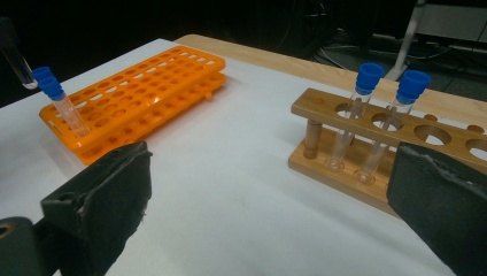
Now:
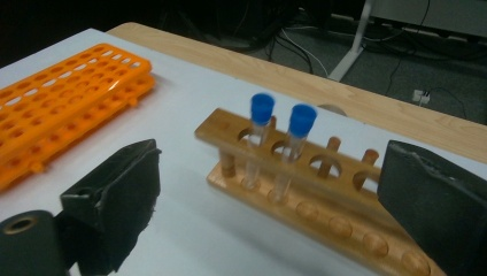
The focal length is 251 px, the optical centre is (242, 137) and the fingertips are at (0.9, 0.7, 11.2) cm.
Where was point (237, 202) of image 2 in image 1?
[319, 184]
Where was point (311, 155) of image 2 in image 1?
[415, 125]
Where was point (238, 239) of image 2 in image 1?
[325, 215]
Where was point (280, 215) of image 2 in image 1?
[369, 193]
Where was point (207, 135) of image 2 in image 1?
[304, 108]
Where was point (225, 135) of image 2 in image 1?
[322, 108]
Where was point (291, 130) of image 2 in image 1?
[399, 97]
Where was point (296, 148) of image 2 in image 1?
[400, 119]
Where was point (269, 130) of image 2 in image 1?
[366, 104]
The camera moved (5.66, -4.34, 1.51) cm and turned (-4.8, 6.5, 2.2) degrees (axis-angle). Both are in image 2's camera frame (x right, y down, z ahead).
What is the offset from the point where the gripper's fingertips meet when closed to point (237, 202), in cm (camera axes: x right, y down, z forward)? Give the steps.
Same point in image 1: (319, 184)
Lens distortion: small
With the camera's turn undone = (319, 184) rotated by (4.8, -6.5, -2.2) degrees = (289, 159)
Shift in x = 289 - 237 = 52 px
Pixels from centre = 289 - 242 = 47 px
Depth = (focal length * move right - pixels from centre * move ahead) / shift = (251 * 5.66 - 47 * 1.51) / 52 = (1420.66 - 70.97) / 52 = 1349.69 / 52 = 26.0 cm
Right of the camera = (x - centre x) * depth / focal length = (237 - 242) * 26.0 / 251 = -0.5 cm
Down from the camera = (y - centre y) * depth / focal length = (202 - 137) * 26.0 / 251 = 6.7 cm
Offset = (right, down, depth) - fingertips = (-0.5, 6.7, 26.0) - (0.9, 0.7, 11.2) = (-1.4, 6.0, 14.8) cm
Between the fingers? no
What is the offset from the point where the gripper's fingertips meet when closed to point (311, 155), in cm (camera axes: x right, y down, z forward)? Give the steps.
Same point in image 1: (415, 125)
Lens distortion: small
With the camera's turn undone = (415, 125) rotated by (4.8, -6.5, -2.2) degrees = (376, 100)
Shift in x = 376 - 311 = 65 px
Pixels from centre = 376 - 242 = 134 px
Depth = (focal length * move right - pixels from centre * move ahead) / shift = (251 * 5.66 - 134 * 1.51) / 65 = (1420.66 - 202.34) / 65 = 1218.32 / 65 = 18.7 cm
Right of the camera = (x - centre x) * depth / focal length = (311 - 242) * 18.7 / 251 = 5.1 cm
Down from the camera = (y - centre y) * depth / focal length = (155 - 137) * 18.7 / 251 = 1.3 cm
Offset = (right, down, depth) - fingertips = (5.1, 1.3, 18.7) - (0.9, 0.7, 11.2) = (4.2, 0.6, 7.5) cm
Between the fingers? no
